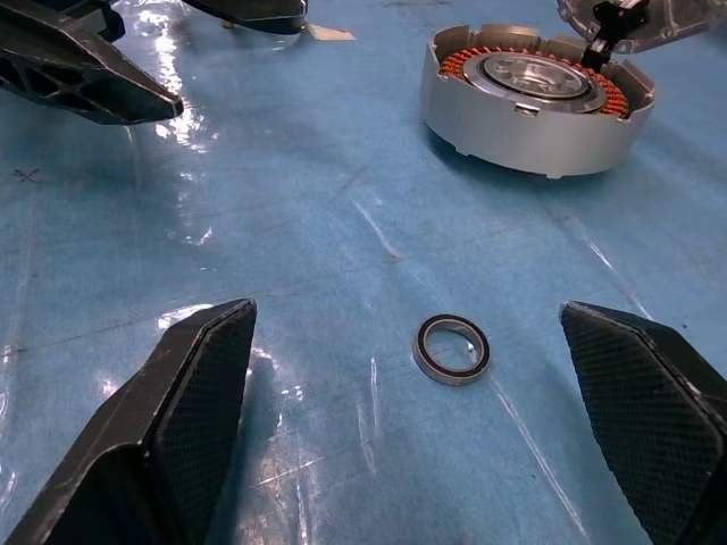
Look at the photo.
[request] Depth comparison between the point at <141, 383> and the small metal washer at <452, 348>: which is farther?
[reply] small metal washer at <452, 348>
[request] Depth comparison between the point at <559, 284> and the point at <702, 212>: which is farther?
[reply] point at <702, 212>
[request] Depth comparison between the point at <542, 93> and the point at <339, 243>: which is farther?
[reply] point at <542, 93>
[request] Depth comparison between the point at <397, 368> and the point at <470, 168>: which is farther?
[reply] point at <470, 168>
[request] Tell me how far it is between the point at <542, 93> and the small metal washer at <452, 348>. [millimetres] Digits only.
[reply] 115
